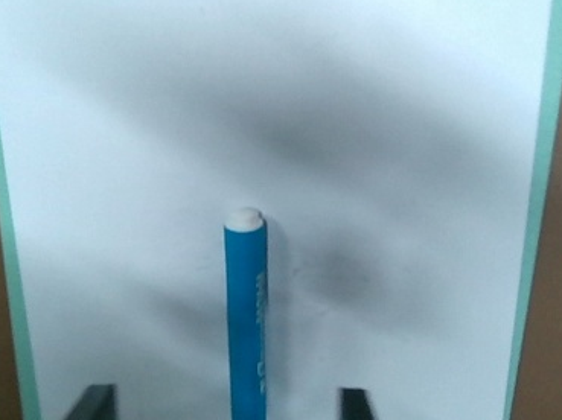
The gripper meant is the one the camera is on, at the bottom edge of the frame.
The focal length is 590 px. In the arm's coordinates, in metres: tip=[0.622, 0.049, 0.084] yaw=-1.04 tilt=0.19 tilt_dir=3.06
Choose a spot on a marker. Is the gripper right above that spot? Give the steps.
Marker: pixel (247, 323)
Going straight down, the gripper lands at: (261, 304)
Offset right in the image ≈ -0.005 m
Offset up in the image ≈ -0.008 m
Image right, in the arm's axes = (cos(yaw), sin(yaw)) = (cos(-1.04), sin(-1.04)) = (0.506, -0.862)
Image up, in the arm's axes = (-sin(yaw), cos(yaw)) = (0.862, 0.506)
Move = offset right × image right + offset up × image up = -0.005 × (0.506, -0.862) + (-0.008) × (0.862, 0.506) = (-0.009, 0.000) m
New position = tip + move = (0.622, 0.049) + (-0.009, 0.000) = (0.613, 0.049) m
Length of the move = √((-0.009)² + 0.000²) = 0.009 m
Lined up (within 0.02 m)? 0.009 < 0.02, so yes
